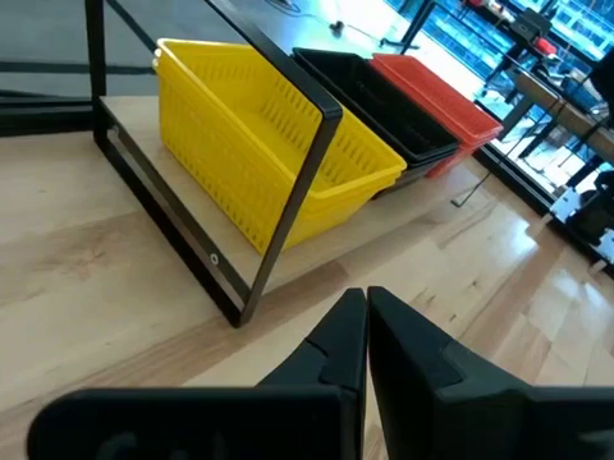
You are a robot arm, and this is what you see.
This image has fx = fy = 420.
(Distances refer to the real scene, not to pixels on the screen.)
spatial distance the spot at 246,203 to the spot at 324,355: 20.7cm
range delta the spot at 339,168 minus the spot at 324,355: 26.5cm
distance from camera to the spot at 247,303: 26.2cm
nearer to lens (the spot at 24,26 / the spot at 298,306): the spot at 298,306
